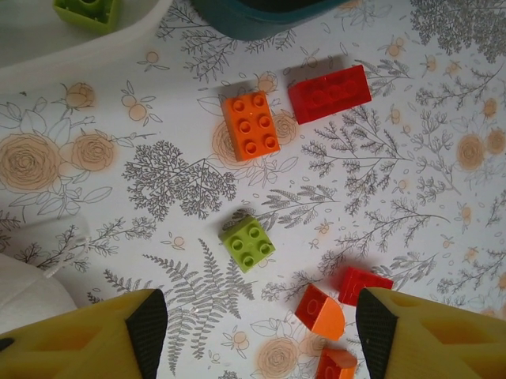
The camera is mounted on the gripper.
(1) For the long red brick at (329, 93) to stay on its side of the gripper but get farther away, must it move left or right in the camera's view?
Solution: right
(2) Supposing the image were spun a quarter turn four times, would the long red brick at (329, 93) lie to the right or left of the orange brick at (250, 125)?
Solution: right
(3) If you crop this photo a little at a time from the top edge, which of the orange brick at (250, 125) or the loose green brick at (247, 244) gets cut off first?
Solution: the orange brick
